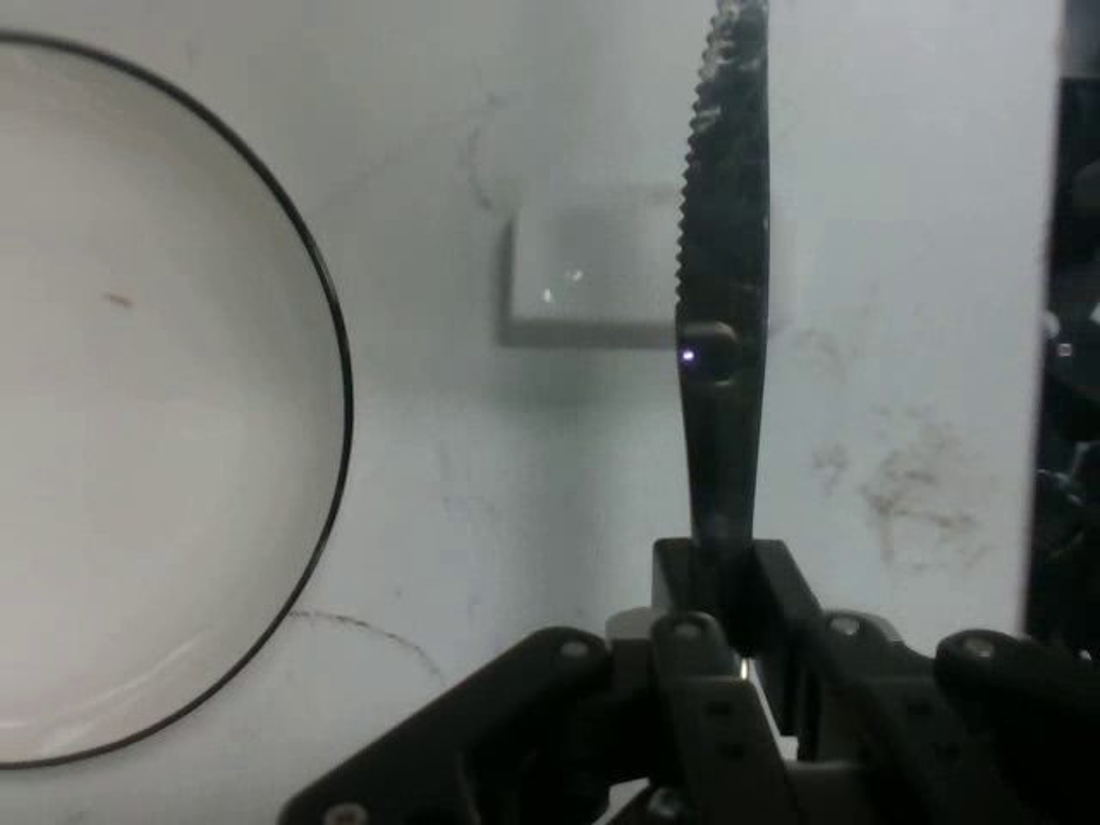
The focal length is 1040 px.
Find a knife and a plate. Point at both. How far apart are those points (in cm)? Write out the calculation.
Knife: pixel (724, 224), depth ≈ 16.7 cm
Plate: pixel (138, 396), depth ≈ 27.8 cm
Gap across the image ≈ 14.0 cm
Depth gap = 27.8 − 16.7 = 11.1 cm
Total distance = √(gap across the image² + depth gap²) = √(14.0² + 11.1²) = 17.9 cm
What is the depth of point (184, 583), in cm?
27.8
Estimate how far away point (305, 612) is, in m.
0.279
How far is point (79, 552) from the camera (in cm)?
28.0
